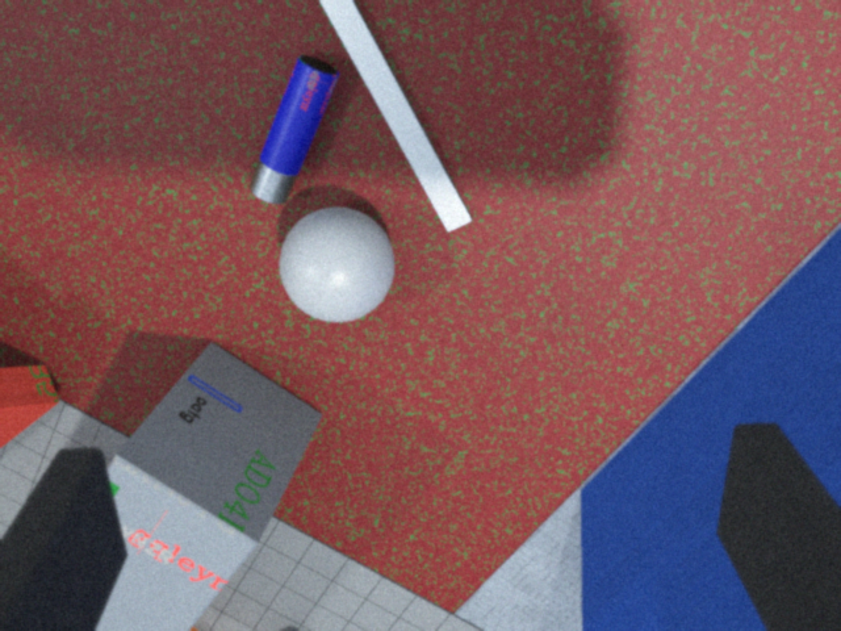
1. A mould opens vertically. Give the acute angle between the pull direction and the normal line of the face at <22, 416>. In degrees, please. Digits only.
60
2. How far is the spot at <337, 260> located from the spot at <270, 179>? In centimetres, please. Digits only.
4.1
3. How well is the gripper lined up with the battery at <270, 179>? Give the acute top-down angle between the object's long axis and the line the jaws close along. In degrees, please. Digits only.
63
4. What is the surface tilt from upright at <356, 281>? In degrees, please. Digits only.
55
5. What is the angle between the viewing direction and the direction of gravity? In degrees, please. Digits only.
28
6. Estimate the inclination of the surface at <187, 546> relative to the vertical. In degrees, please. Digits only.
90
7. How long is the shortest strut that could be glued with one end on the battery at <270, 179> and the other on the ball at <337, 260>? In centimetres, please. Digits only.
1.0
